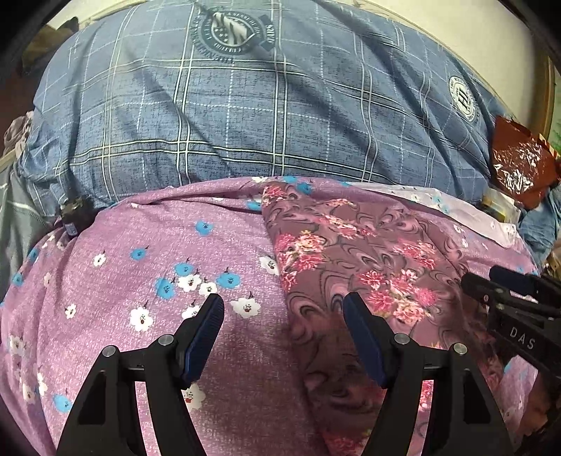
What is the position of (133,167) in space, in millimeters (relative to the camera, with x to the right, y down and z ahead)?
(-247, -120, 282)

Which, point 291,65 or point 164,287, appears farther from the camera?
point 291,65

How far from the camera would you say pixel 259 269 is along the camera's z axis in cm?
22.0

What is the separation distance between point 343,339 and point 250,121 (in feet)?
1.00

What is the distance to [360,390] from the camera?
4.28 inches

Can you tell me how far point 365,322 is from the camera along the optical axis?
0.287ft

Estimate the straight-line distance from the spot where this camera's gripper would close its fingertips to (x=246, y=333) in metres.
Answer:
0.06

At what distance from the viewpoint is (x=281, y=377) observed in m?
0.14

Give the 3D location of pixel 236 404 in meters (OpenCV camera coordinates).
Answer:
(-0.031, 0.111, 0.111)

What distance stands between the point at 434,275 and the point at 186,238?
0.937 ft

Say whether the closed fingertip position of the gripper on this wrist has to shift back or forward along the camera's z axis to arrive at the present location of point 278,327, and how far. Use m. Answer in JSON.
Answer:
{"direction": "forward", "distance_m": 0.041}

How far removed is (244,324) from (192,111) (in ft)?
0.99

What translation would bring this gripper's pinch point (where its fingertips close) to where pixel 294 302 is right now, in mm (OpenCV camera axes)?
(10, 15, 37)

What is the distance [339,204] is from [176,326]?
242 millimetres

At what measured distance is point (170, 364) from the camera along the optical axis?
0.06 m

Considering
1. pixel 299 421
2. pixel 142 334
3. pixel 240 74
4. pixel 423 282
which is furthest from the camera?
pixel 240 74

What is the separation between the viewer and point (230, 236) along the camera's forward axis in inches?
9.93

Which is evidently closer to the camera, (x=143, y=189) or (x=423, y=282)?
(x=423, y=282)

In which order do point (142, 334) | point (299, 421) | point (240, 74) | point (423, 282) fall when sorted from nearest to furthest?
1. point (299, 421)
2. point (142, 334)
3. point (423, 282)
4. point (240, 74)

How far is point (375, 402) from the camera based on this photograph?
0.329ft

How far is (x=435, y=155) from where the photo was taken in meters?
0.36

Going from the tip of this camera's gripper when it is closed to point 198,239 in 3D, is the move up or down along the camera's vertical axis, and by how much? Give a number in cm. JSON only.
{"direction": "up", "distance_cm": 3.5}

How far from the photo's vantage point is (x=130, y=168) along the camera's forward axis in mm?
281

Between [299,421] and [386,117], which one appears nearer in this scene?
[299,421]

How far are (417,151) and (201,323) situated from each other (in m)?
0.46

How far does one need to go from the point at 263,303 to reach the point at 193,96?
31.2cm

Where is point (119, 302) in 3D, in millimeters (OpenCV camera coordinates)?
(-159, 61, 159)
